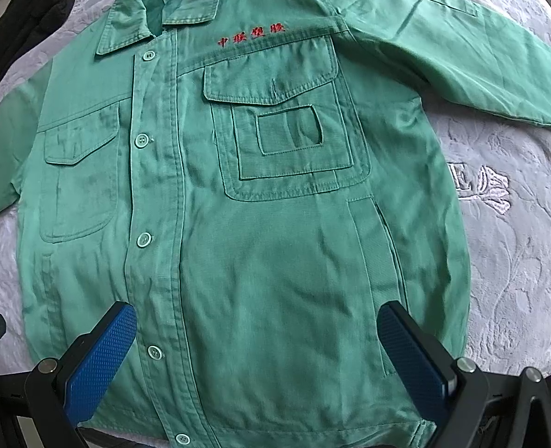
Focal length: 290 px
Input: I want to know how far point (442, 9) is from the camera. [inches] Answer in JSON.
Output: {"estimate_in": 8.7}
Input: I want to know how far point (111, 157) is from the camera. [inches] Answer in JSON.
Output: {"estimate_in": 10.5}
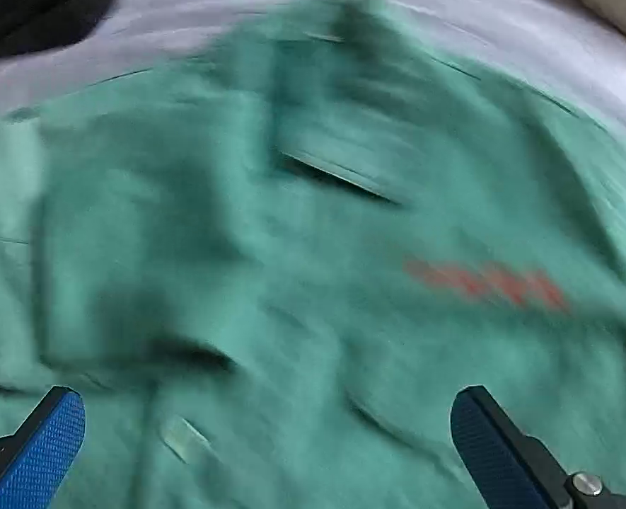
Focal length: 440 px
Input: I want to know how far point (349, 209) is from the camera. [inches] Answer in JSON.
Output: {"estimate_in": 8.4}
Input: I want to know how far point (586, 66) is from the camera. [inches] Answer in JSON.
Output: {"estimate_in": 11.1}
